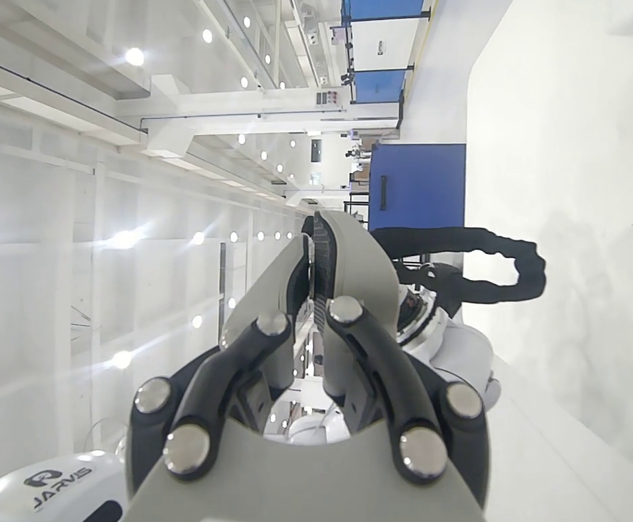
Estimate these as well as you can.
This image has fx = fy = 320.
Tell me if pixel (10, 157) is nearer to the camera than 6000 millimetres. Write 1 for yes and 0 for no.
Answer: 1
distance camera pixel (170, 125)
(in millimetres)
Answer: 3620 millimetres
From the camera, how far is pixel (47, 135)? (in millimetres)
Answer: 2682 millimetres
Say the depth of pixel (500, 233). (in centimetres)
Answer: 56.0 centimetres
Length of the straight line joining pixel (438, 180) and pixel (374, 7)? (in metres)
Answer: 3.700 metres
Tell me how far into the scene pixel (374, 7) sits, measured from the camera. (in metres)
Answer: 3.663 metres
